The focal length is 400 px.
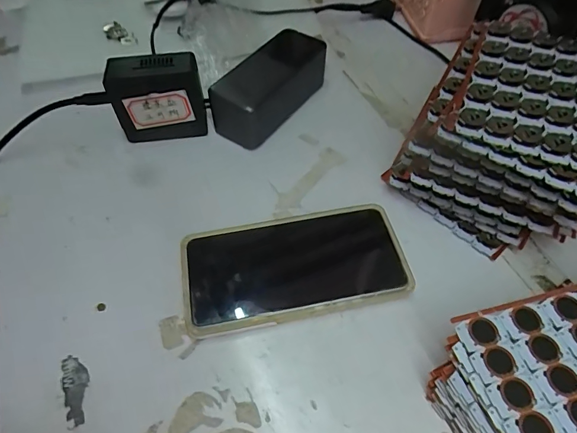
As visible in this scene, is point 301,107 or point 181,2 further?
point 181,2

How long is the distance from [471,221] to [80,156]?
35.5 centimetres

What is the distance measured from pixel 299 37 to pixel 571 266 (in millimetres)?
321

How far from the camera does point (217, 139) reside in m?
0.394

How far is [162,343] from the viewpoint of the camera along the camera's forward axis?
279mm

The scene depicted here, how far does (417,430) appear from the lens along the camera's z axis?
251mm

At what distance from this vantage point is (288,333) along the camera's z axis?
0.280m

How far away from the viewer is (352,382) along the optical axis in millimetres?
268

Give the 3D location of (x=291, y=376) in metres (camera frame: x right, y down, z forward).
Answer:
(0.002, 0.106, 0.265)

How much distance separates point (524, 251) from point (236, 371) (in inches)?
9.67

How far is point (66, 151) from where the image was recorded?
37.3cm

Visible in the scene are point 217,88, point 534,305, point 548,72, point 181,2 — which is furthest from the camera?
point 181,2

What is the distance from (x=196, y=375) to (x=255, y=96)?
0.228 meters

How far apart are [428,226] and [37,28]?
68.9 cm

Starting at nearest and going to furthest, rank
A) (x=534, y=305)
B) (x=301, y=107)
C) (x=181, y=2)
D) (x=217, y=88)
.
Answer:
(x=534, y=305) → (x=217, y=88) → (x=301, y=107) → (x=181, y=2)

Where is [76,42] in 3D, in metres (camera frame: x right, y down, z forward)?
(-0.357, -0.293, 0.676)

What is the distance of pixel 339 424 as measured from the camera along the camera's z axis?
0.828 feet

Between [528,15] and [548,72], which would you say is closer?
[548,72]

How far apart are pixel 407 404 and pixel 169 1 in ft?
1.688

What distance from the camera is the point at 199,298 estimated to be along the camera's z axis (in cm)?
34.4

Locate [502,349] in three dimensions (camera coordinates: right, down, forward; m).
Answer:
(0.127, 0.079, 0.238)

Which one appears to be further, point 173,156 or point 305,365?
point 173,156

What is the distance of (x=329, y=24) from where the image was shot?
51.4 centimetres
